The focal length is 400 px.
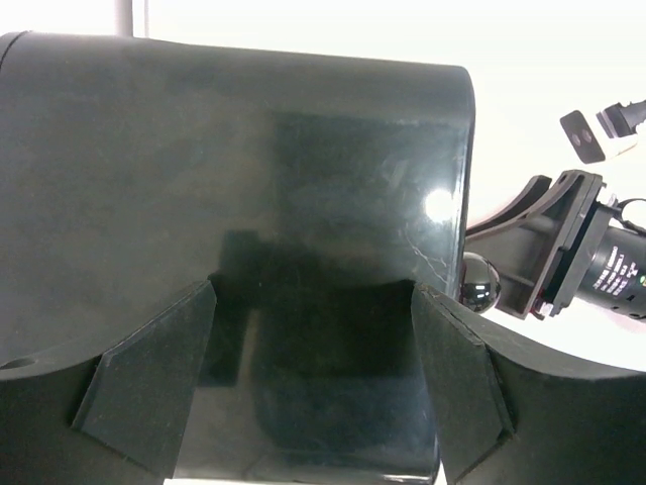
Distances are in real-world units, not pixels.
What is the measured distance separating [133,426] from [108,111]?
0.110 metres

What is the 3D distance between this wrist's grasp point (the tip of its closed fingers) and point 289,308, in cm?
1.0

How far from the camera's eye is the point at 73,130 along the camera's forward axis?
0.143 meters

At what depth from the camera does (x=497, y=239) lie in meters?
0.264

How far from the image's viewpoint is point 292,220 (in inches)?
5.79

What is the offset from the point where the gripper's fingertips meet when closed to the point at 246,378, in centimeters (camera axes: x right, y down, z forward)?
(-2.4, 3.4, 0.3)

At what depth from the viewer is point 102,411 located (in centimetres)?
7.8

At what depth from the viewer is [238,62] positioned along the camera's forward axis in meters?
0.144

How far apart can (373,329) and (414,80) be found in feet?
0.312

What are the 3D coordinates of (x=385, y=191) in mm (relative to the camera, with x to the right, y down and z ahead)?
(22, -19, 146)

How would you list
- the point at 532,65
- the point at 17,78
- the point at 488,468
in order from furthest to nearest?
the point at 532,65
the point at 17,78
the point at 488,468

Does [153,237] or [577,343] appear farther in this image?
[577,343]

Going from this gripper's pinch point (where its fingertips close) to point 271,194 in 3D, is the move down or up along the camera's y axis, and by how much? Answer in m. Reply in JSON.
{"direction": "up", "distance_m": 0.036}

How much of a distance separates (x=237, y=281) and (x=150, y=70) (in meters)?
0.083

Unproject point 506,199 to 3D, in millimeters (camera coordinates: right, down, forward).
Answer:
(150, -36, 329)

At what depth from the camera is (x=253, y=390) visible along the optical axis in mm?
153

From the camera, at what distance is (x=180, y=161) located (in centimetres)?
14.5

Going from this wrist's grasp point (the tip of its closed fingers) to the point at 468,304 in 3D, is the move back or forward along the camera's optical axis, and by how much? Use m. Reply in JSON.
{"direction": "forward", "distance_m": 0.028}

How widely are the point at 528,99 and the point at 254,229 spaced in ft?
0.933

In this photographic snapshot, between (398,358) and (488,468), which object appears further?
(398,358)

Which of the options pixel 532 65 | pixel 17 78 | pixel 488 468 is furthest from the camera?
pixel 532 65

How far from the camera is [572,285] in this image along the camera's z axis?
245 mm

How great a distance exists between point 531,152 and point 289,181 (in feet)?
0.862

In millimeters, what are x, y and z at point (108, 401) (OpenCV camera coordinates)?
(-45, 32, 80)

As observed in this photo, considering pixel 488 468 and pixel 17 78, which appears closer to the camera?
pixel 488 468

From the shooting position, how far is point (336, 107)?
0.145 metres

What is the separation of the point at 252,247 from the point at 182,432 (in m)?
0.065
